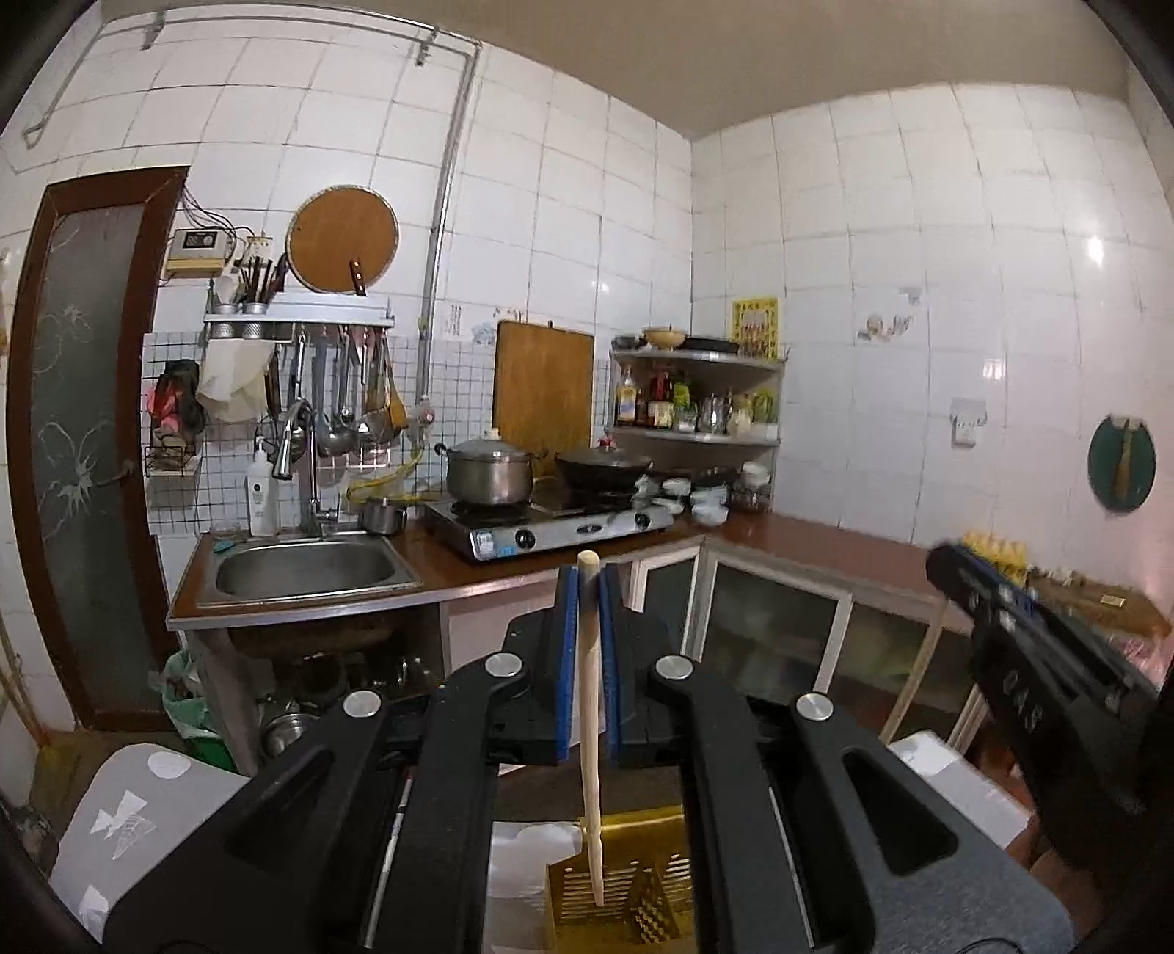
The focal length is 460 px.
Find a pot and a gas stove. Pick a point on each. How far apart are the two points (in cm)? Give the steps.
Pot: at (491, 472), depth ≈ 118.8 cm
Gas stove: at (556, 521), depth ≈ 122.2 cm
Gap in the image plane ≈ 21.7 cm
Depth gap = 122.2 - 118.8 = 3.4 cm
Total distance = √(gap in the image plane² + depth gap²) = √(21.7² + 3.4²) = 22.0 cm
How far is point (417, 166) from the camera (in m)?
1.244
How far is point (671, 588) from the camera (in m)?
1.445
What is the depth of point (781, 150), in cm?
165.7
